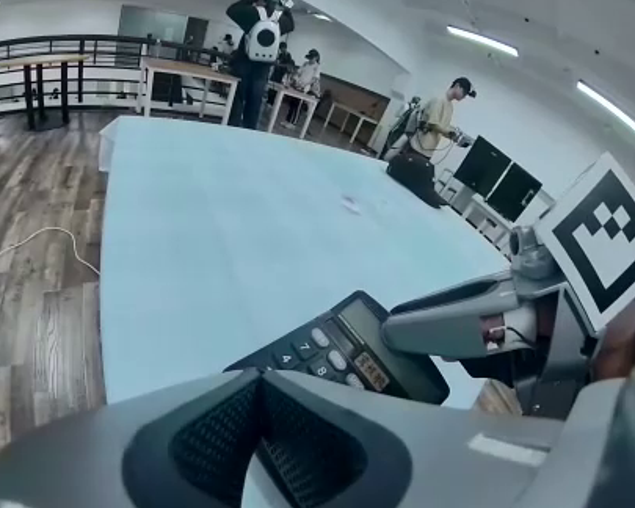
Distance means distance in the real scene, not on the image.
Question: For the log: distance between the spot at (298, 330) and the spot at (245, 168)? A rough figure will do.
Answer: Best guess: 0.35 m.

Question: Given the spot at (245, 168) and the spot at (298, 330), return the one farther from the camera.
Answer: The spot at (245, 168) is further away.

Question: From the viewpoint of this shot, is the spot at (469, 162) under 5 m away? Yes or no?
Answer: Yes

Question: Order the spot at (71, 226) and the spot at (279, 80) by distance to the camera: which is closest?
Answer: The spot at (71, 226) is nearer the lens.

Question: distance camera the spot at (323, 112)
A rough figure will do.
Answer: About 6.26 m from the camera.

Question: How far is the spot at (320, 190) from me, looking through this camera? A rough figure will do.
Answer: Around 0.49 m.

